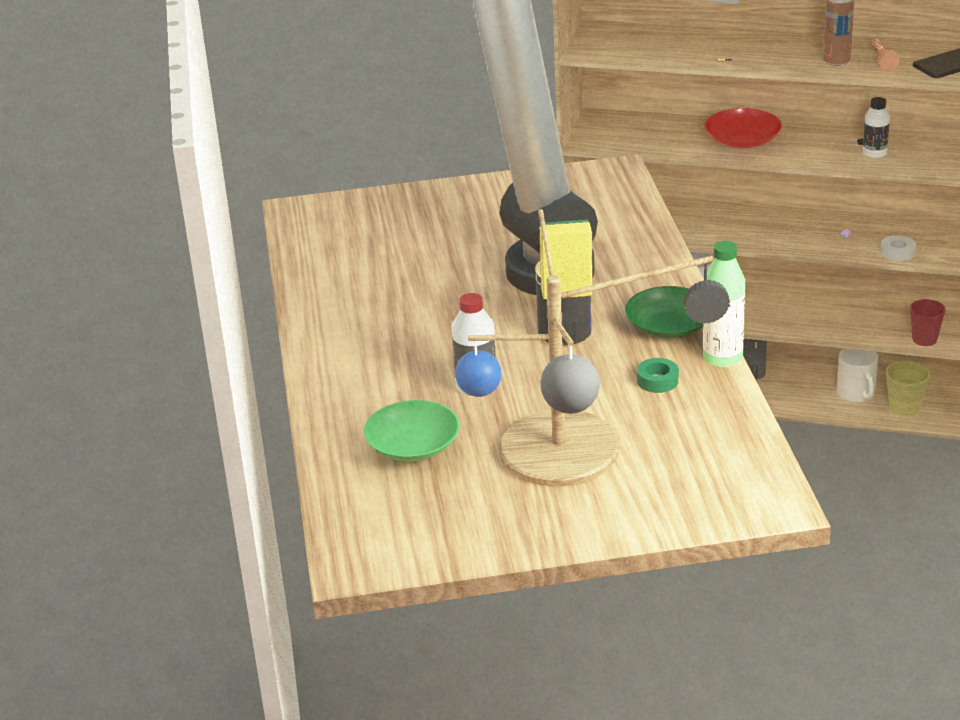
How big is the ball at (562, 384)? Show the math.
Physical size ≈ 6.5 cm
Edge pixels: (540, 384), (599, 384)
Size in pixels = 599 - 540 = 59 px
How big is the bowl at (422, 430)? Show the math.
Physical size ≈ 11.9 cm
Edge pixels: (364, 430), (458, 430)
Size in pixels = 458 - 364 = 94 px
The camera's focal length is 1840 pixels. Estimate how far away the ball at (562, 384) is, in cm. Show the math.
Depth = focal length * physical size / size in pixels = 1840 * 6.5 / 59 = 202.7 cm
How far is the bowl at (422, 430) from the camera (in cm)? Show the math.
Depth = focal length * physical size / size in pixels = 1840 * 11.9 / 94 = 232.9 cm
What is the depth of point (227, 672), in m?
3.350
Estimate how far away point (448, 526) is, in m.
2.195
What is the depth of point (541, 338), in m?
2.210
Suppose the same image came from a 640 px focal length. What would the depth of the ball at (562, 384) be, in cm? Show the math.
Depth = focal length * physical size / size in pixels = 640 * 6.5 / 59 = 70.5 cm
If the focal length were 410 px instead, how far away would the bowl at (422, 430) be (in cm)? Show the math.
Depth = focal length * physical size / size in pixels = 410 * 11.9 / 94 = 51.9 cm
